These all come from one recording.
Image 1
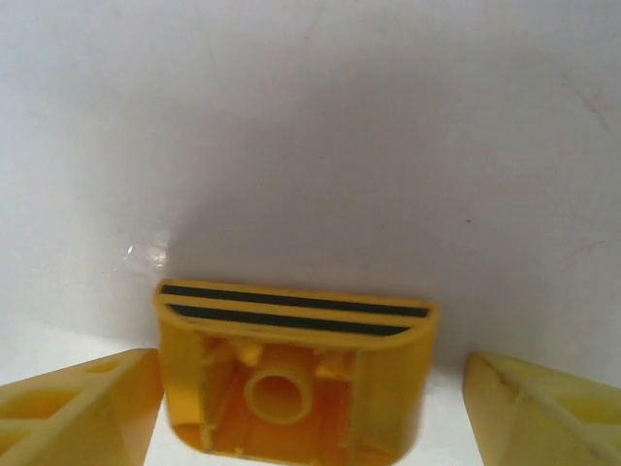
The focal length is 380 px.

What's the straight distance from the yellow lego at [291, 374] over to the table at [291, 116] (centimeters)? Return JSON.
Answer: {"result_cm": 5.2}
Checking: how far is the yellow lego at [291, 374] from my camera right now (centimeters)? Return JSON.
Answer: {"result_cm": 7.4}
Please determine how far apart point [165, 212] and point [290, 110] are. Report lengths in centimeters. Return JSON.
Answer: {"result_cm": 3.8}
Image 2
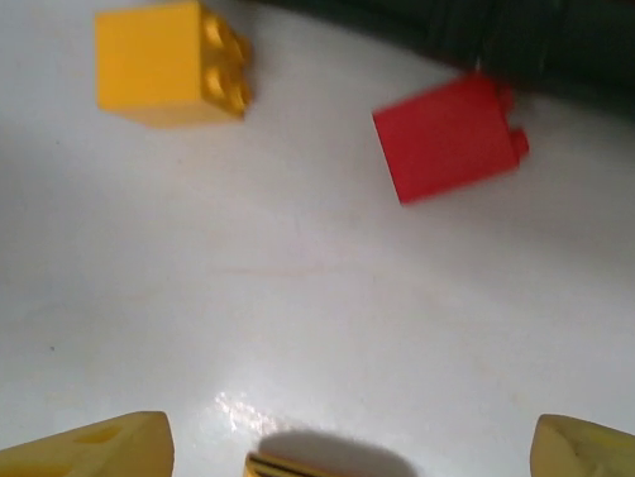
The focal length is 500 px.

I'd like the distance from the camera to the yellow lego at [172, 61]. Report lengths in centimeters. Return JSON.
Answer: {"result_cm": 16.2}
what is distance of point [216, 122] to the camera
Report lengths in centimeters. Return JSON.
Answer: {"result_cm": 19.0}
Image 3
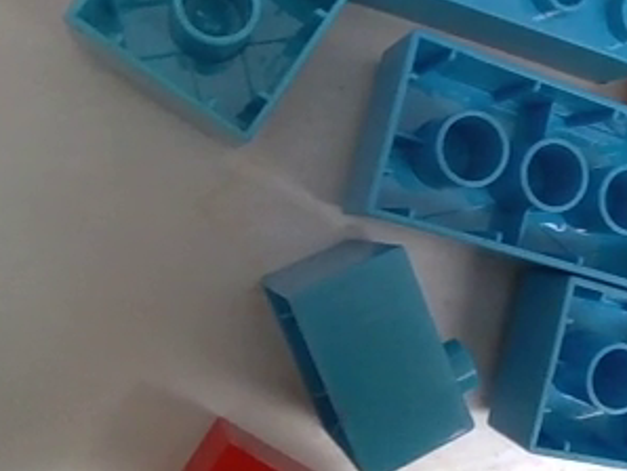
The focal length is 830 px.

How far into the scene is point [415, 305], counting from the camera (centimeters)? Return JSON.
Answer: {"result_cm": 12.6}
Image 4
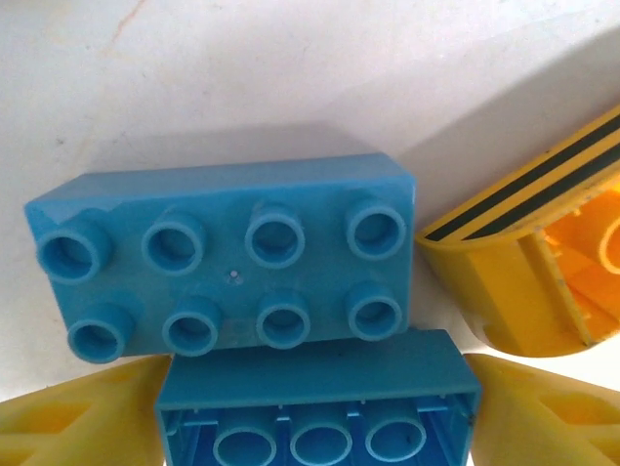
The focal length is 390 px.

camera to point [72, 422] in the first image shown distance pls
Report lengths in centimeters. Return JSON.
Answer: {"result_cm": 6.1}
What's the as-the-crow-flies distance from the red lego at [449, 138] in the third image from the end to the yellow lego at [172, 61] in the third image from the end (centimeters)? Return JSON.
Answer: {"result_cm": 9.0}
